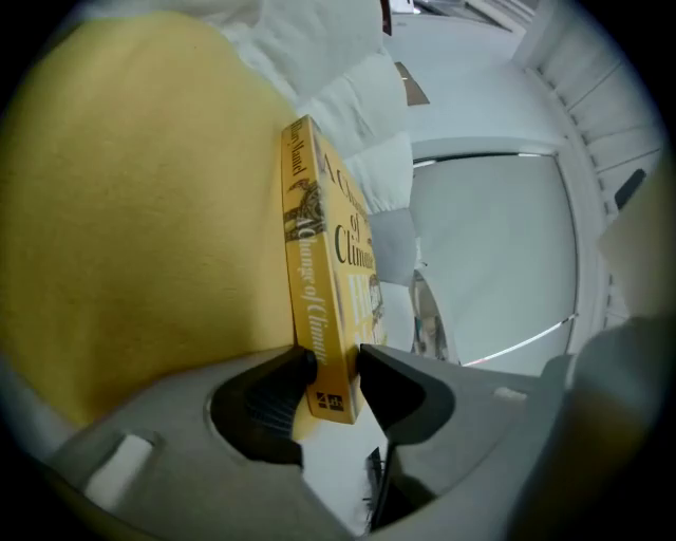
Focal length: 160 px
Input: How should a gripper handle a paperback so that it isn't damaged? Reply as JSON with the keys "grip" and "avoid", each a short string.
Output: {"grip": "hold it firmly across the spine and covers so it stays shut", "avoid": "bending the covers or creasing the pages"}
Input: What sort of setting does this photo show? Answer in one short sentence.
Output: It shows an indoor room with pale walls, with yellow and white fabric close to the camera.
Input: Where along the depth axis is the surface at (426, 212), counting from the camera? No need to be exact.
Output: 107 centimeters
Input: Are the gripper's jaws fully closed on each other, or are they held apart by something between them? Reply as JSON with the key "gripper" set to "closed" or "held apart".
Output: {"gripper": "held apart"}
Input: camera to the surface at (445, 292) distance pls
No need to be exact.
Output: 105 centimeters
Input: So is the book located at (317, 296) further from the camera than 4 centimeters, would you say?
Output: yes
